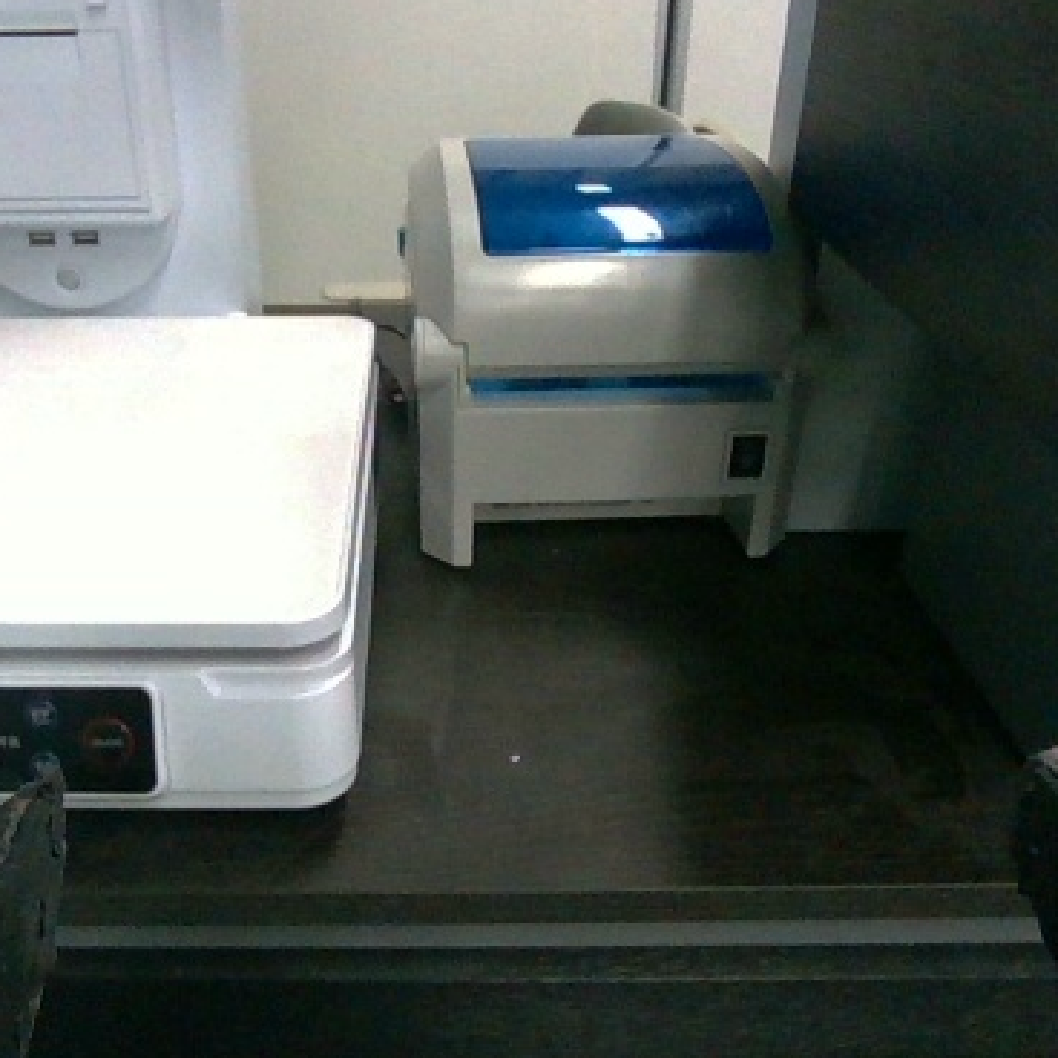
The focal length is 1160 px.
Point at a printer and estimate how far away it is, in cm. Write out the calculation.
Position in the image: (613, 343)
Edges: (410, 339), (806, 324)
Apparent span = sqrt((806 - 410)^2 + (339 - 324)^2) = 396 px
Physical span: about 17.0 cm
Depth = focal length * physical span / apparent span = 1160 * 17.0 / 396 = 49.8 cm
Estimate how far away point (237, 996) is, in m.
0.397
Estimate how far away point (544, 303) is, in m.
0.489
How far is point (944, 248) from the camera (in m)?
0.360
